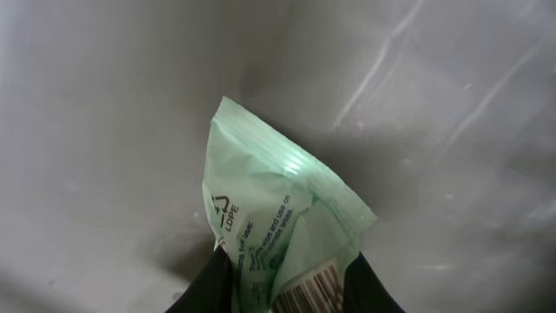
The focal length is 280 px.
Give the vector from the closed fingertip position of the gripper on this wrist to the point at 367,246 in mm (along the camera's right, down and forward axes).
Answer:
(36, 1, 16)

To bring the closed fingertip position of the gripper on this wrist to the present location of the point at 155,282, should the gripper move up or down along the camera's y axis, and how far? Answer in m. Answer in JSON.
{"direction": "down", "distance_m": 0.023}

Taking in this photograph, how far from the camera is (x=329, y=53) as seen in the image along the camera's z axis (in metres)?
0.092

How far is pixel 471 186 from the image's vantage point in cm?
9.9

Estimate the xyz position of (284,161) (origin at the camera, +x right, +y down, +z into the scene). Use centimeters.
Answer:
(0.2, 0.1, 8.9)

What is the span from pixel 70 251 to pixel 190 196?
0.220ft

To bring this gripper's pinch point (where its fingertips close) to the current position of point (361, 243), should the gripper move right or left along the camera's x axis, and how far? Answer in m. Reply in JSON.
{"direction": "right", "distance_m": 0.033}

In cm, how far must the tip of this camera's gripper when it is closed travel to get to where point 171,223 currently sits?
4.9

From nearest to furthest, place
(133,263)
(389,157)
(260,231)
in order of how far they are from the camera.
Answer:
1. (260,231)
2. (389,157)
3. (133,263)

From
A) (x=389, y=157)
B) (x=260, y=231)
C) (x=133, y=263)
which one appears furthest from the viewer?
(x=133, y=263)

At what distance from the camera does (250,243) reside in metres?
0.079

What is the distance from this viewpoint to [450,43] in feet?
0.284

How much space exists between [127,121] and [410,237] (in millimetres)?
116

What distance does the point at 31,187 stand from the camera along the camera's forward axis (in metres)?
0.118

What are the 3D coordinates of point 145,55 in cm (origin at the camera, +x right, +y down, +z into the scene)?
(-4.6, -3.5, 9.7)

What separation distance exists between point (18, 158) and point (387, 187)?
147mm

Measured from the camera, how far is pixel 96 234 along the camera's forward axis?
12.2 centimetres

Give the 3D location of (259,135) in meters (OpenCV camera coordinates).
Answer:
(-0.007, -0.007, 0.093)

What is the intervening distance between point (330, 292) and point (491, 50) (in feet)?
0.282

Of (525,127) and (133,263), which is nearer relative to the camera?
(525,127)

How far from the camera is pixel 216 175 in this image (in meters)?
0.091

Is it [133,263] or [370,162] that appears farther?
[133,263]

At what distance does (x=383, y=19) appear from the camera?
0.285ft

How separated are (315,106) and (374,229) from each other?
0.053 meters

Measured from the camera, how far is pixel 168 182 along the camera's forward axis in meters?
0.111

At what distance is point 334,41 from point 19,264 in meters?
0.170
